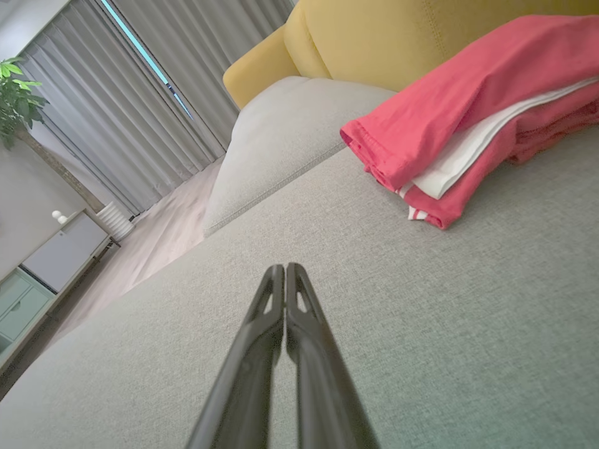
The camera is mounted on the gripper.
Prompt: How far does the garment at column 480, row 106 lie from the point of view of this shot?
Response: Roughly 21.5 centimeters.

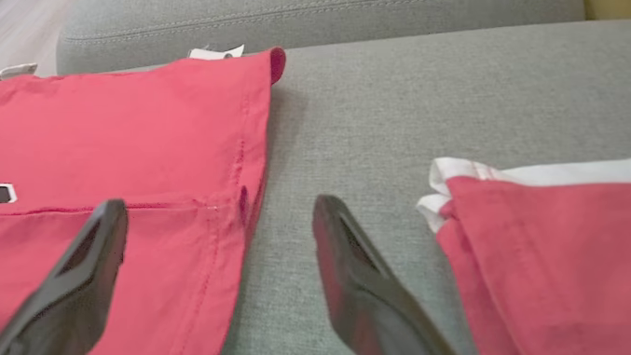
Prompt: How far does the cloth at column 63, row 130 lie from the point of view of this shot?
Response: Roughly 27.2 centimeters.

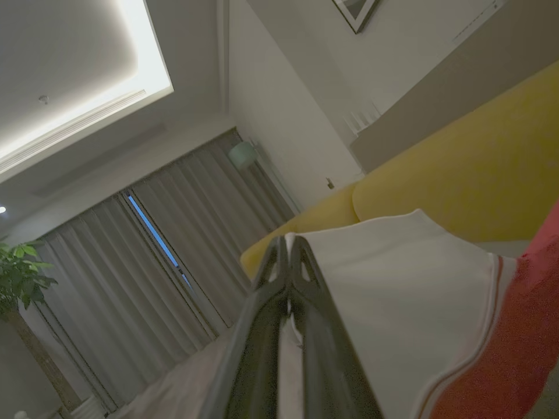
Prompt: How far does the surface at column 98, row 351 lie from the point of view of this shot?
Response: Roughly 297.4 centimeters.

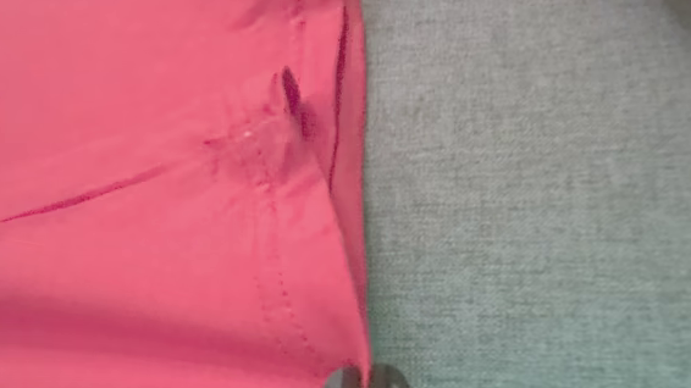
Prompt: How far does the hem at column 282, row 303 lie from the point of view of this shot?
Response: Roughly 11.8 centimeters.

